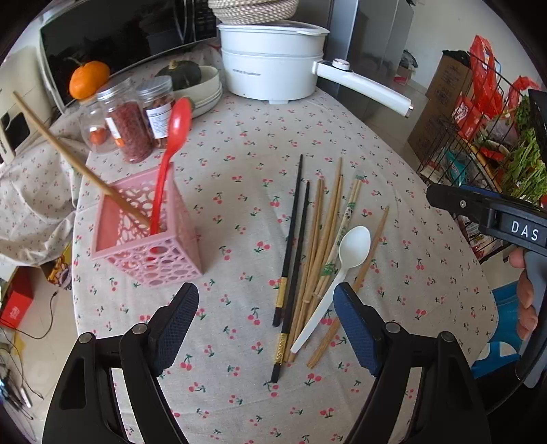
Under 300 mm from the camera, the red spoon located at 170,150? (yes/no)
yes
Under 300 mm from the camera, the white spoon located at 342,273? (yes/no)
yes
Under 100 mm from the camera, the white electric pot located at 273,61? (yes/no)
no
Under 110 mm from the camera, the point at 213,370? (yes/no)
no
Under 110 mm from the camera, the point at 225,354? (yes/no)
no
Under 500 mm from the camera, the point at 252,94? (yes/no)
yes
